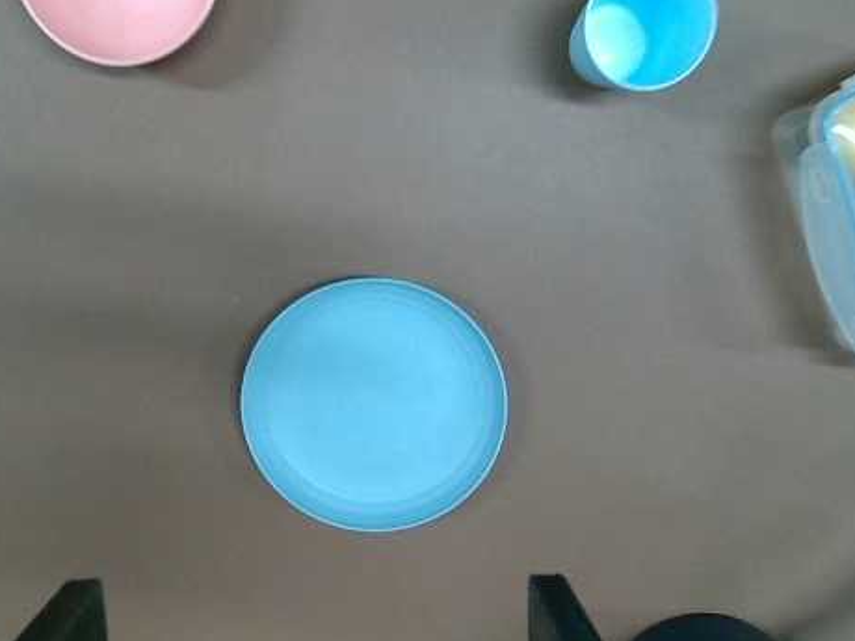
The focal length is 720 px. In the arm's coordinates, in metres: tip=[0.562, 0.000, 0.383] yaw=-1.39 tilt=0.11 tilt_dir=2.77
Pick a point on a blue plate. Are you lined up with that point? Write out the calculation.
Blue plate: pixel (372, 381)
Where the gripper would land: (375, 299)
Offset right in the picture ≈ -0.003 m
Offset up in the picture ≈ -0.066 m
Picture right, in the arm's axes = (cos(yaw), sin(yaw)) = (cos(-1.39), sin(-1.39)) = (0.180, -0.984)
Picture up, in the arm's axes = (-sin(yaw), cos(yaw)) = (0.984, 0.180)
Move = offset right × picture right + offset up × picture up = -0.003 × (0.180, -0.984) + (-0.066) × (0.984, 0.180) = (-0.065, -0.009) m
Target = tip + move = (0.562, 0.000) + (-0.065, -0.009) = (0.497, -0.009) m
Distance to move = √((-0.065)² + (-0.009)²) = 0.066 m
Lined up (within 0.02 m)? 0.066 ≥ 0.02, so no
